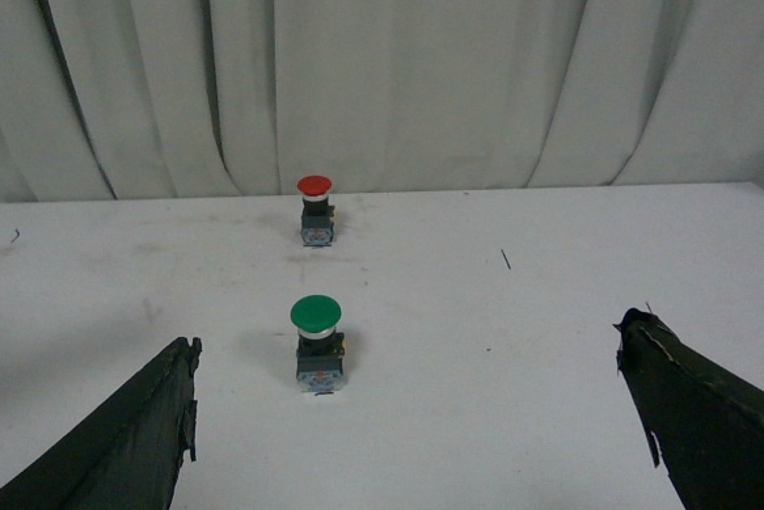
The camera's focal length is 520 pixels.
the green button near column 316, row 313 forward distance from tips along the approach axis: 22.7 cm
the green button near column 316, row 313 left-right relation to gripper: left
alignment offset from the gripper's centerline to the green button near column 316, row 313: left: 3.0 cm and down: 18.4 cm
